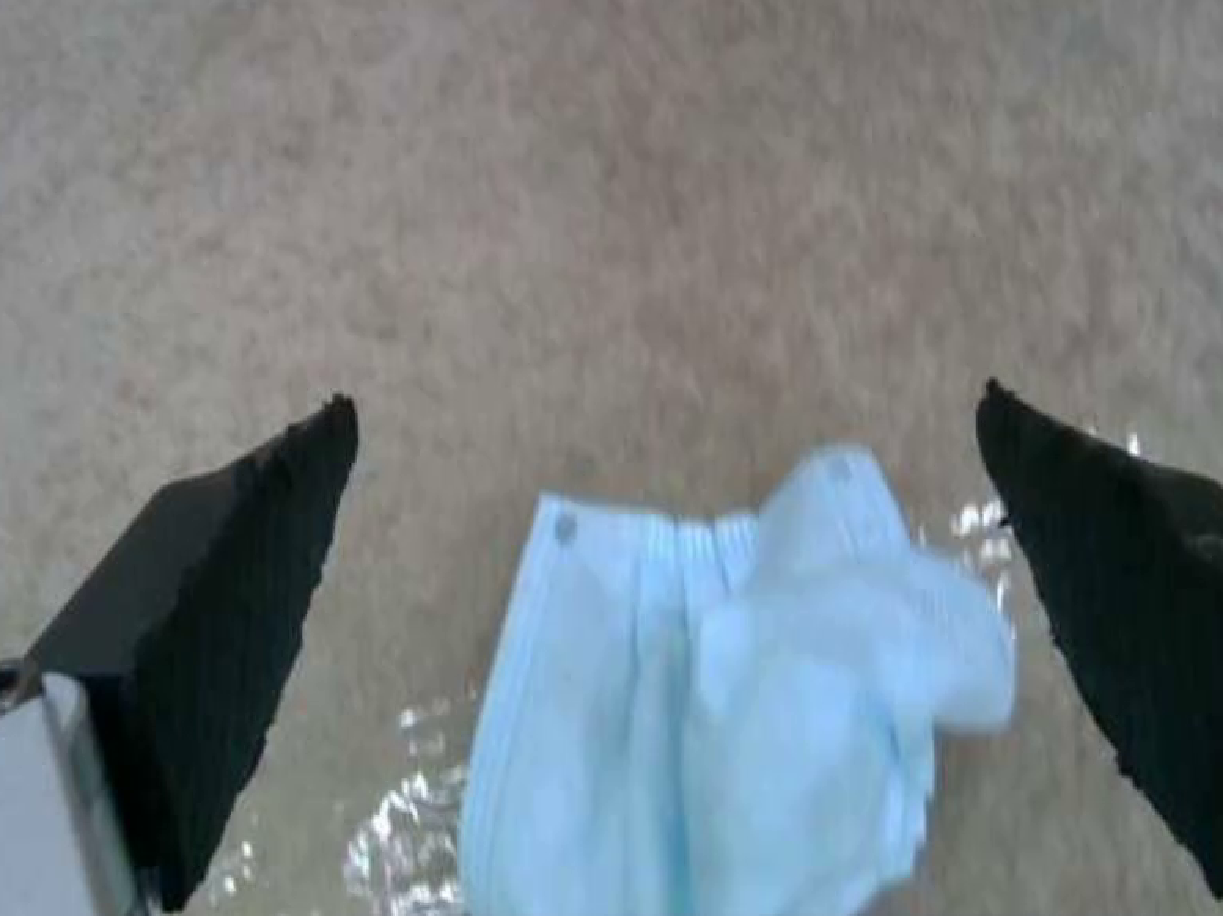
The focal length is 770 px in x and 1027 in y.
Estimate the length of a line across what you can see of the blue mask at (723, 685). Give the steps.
Real size: about 11.1 cm
Edges: (489, 685), (1013, 685)
Apparent size = 1013 - 489 = 524 px
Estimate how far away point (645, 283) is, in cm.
23.3
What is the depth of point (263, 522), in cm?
9.4
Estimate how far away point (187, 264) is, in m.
0.250
